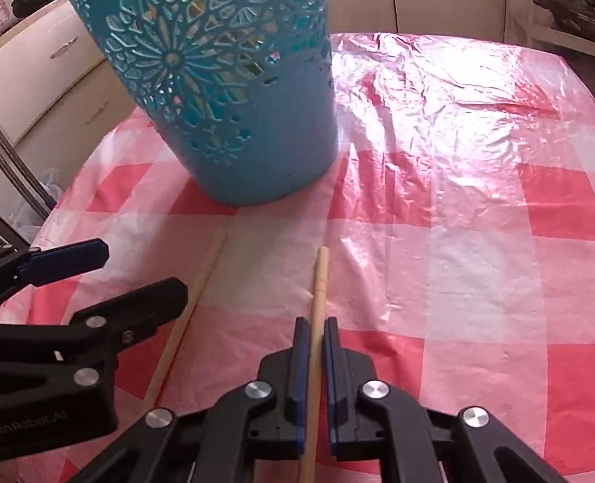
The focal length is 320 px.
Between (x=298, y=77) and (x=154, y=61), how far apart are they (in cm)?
6.4

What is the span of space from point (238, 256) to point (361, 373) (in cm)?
9.8

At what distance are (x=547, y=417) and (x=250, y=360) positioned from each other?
0.416 ft

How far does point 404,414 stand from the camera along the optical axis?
65mm

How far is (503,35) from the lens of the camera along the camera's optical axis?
0.709 meters

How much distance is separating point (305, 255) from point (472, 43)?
0.307 meters

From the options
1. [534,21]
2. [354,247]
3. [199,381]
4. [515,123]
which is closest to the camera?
[199,381]

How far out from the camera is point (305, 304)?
139 millimetres

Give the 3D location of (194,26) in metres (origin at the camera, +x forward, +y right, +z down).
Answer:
(0.094, -0.039, -0.080)

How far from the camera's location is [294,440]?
0.210 feet

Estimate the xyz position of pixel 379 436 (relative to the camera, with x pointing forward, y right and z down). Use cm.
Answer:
(6.5, 1.9, 4.8)

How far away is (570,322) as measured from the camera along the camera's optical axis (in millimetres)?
97

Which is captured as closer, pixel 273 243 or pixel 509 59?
pixel 273 243

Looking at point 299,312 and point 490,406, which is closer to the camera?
point 490,406

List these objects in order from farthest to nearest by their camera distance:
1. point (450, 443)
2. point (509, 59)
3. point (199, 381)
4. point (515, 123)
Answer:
1. point (509, 59)
2. point (515, 123)
3. point (199, 381)
4. point (450, 443)

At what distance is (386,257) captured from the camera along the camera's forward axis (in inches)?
5.63

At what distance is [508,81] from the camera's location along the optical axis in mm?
205

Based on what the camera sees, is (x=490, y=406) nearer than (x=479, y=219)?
Yes

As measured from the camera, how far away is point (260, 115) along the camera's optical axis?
13.6cm

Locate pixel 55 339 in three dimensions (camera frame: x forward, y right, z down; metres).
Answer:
(0.071, -0.073, 0.028)

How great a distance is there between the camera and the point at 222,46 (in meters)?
0.104

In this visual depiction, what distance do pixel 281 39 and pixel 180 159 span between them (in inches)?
3.59
